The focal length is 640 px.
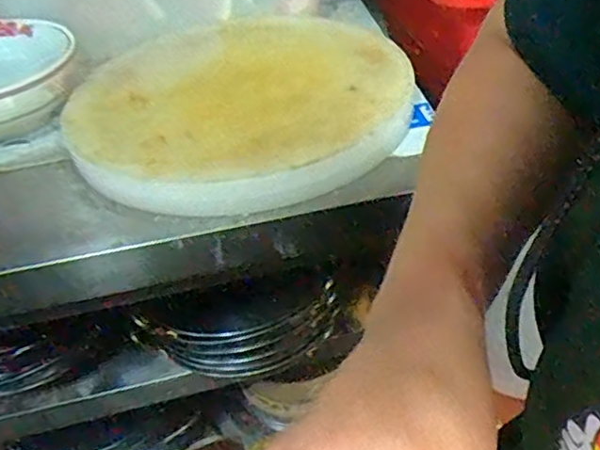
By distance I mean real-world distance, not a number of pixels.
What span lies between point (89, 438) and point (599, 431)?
880 millimetres

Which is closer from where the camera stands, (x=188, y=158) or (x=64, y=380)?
(x=188, y=158)

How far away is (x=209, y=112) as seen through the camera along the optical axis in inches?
28.28

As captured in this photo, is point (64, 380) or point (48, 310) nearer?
point (48, 310)

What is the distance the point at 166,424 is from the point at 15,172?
460 mm

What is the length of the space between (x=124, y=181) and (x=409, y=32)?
0.52 m

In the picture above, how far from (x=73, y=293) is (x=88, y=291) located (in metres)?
0.01

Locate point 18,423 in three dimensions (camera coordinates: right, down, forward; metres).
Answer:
(-0.363, 0.259, 0.882)

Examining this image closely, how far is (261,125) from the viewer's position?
2.227 ft

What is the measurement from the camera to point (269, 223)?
635mm

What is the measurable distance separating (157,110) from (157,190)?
15.6 centimetres

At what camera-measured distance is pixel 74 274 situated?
2.049ft

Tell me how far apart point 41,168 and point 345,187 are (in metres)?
0.33

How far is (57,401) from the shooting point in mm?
871

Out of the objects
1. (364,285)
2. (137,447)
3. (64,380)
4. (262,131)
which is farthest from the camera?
(137,447)

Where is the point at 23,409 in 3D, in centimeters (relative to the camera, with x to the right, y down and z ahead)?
(-35.0, 23.6, 86.5)

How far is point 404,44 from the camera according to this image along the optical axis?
952mm

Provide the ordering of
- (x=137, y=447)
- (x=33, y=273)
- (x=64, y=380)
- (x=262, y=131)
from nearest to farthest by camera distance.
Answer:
(x=33, y=273)
(x=262, y=131)
(x=64, y=380)
(x=137, y=447)

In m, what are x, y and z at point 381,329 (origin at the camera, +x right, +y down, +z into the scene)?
(0.029, 0.038, 0.230)

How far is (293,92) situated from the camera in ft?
2.38

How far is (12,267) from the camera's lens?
23.81 inches

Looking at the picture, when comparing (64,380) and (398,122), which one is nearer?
(398,122)

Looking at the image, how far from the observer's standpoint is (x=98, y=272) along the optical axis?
0.63 meters
